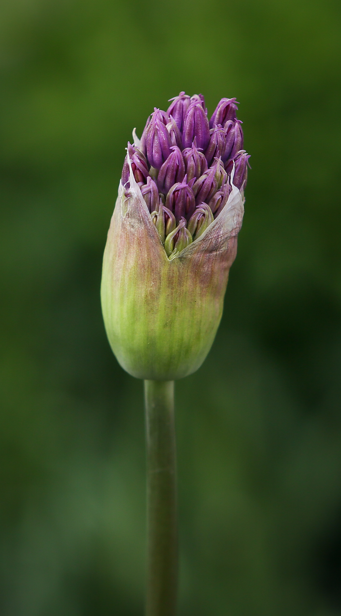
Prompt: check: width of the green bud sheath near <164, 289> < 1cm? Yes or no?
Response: No

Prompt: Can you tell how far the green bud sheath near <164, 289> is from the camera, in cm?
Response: 14.3cm

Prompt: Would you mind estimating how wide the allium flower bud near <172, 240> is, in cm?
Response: 2.3cm

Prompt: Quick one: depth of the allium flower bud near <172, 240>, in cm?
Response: 14.2cm

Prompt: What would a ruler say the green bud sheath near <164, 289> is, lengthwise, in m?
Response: 0.040m

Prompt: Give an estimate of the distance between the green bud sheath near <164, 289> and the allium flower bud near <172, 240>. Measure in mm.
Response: 9mm

